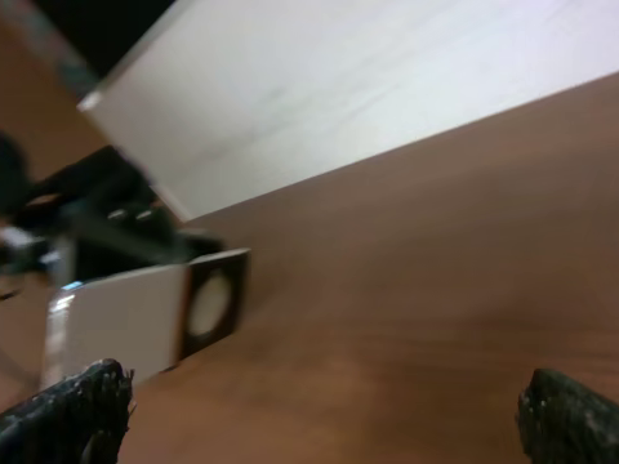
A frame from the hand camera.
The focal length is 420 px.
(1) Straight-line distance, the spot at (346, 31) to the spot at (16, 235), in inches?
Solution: 19.2 in
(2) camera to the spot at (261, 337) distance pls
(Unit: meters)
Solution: 0.477 m
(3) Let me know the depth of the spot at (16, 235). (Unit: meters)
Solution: 0.347 m
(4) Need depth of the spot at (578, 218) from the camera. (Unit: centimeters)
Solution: 33.2 cm
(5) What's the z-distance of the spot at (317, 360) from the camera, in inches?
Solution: 15.2 in
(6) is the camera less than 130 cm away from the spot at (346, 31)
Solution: Yes
